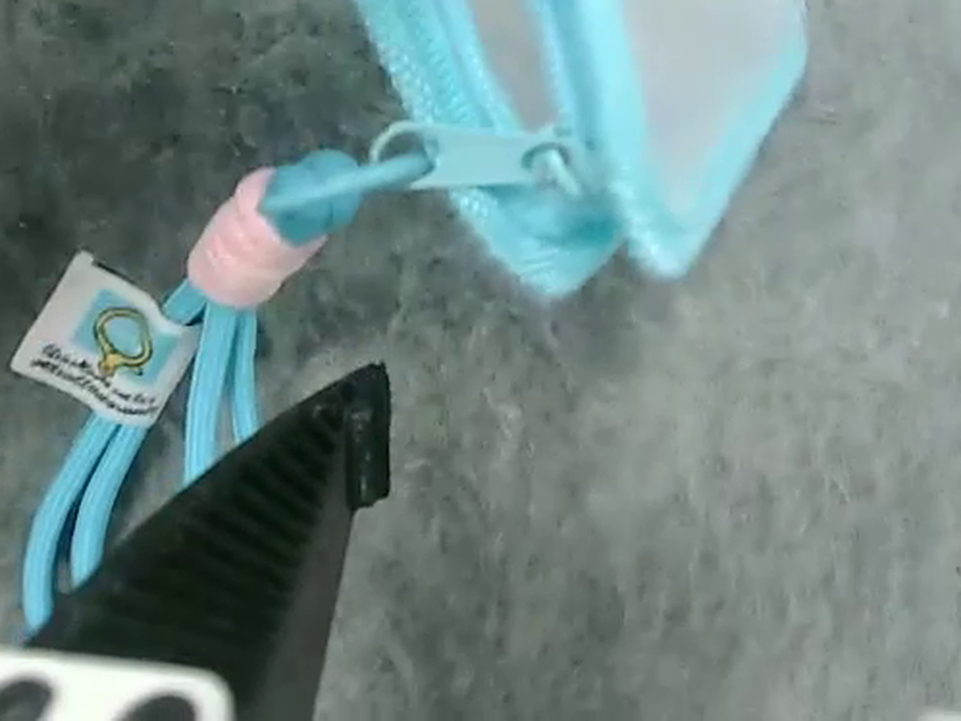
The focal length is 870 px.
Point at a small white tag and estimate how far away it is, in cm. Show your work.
Location: (101, 344)
Edges: (44, 308), (173, 389)
Span in the image = sqrt((173 - 44)^2 + (389 - 308)^2) = 152 px
Real span ≈ 3.1 cm
Distance from the camera = focal length * real span / span in the image = 870 * 3.1 / 152 = 17.7 cm
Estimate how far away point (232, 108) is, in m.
0.207
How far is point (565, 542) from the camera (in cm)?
23.0
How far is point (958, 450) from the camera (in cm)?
30.7
